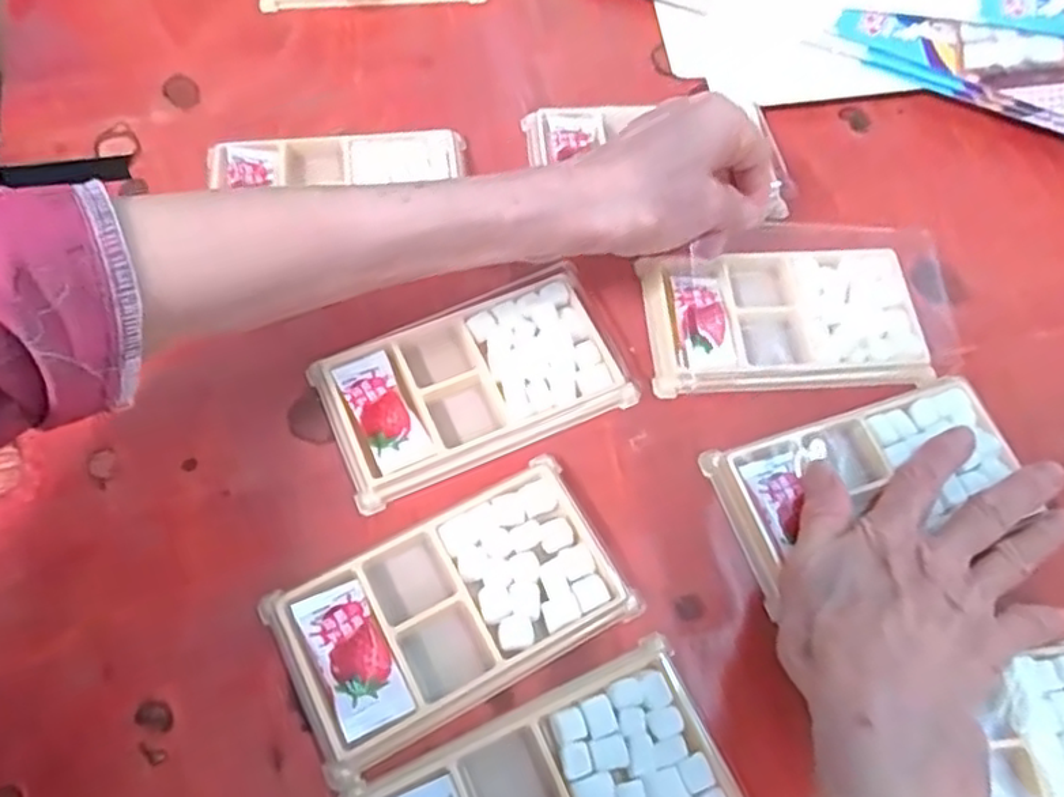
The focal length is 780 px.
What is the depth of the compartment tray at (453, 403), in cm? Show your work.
Edges: (335, 442), (607, 328)
Real size ≈ 13.9 cm
Size in pixels = sqrt((607 - 335)^2 + (442 - 328)^2) = 295 px
Depth = focal length * real size / size in pixels = 780 * 13.9 / 295 = 36.8 cm
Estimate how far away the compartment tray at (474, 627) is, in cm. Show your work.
Edges: (300, 705), (593, 528)
Real size ≈ 14.0 cm
Size in pixels = sqrt((593 - 300)^2 + (705 - 528)^2) = 342 px
Depth = focal length * real size / size in pixels = 780 * 14.0 / 342 = 31.9 cm
